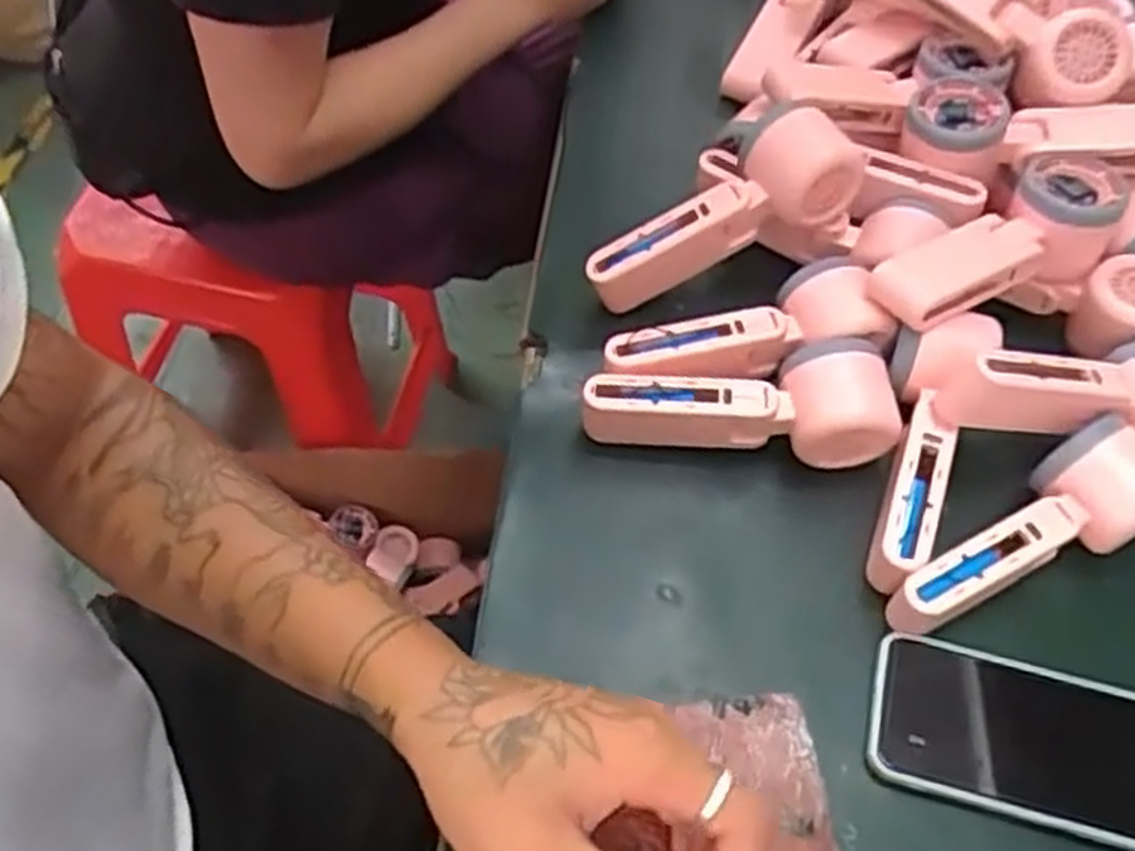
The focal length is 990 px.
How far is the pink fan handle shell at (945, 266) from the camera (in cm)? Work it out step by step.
Opposite edges: (880, 306), (1038, 229)
True size ≈ 9.8 cm
Apparent size = √((1038 - 880)² + (306 - 229)²) = 176 px
Depth = focal length · true size / apparent size = 990 · 9.8 / 176 = 55.1 cm
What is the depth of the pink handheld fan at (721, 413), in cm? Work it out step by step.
Opposite edges: (586, 434), (894, 393)
True size ≈ 17.2 cm
Apparent size = √((894 - 586)² + (434 - 393)²) = 311 px
Depth = focal length · true size / apparent size = 990 · 17.2 / 311 = 54.8 cm
